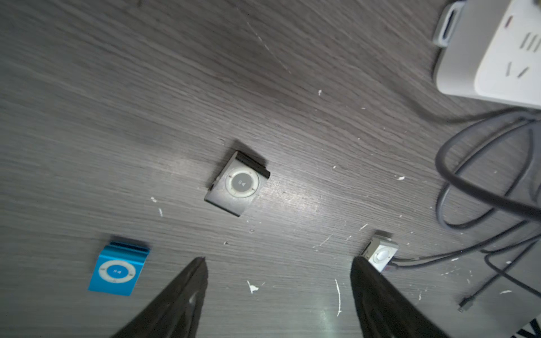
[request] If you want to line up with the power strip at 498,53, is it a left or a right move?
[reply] Right!
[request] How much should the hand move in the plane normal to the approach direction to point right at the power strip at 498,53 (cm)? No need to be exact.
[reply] Shift 13 cm right and 9 cm up.
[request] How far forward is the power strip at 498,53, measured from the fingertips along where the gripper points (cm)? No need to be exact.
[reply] The power strip at 498,53: 6 cm.
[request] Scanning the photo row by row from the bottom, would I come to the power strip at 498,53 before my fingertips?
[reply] No.
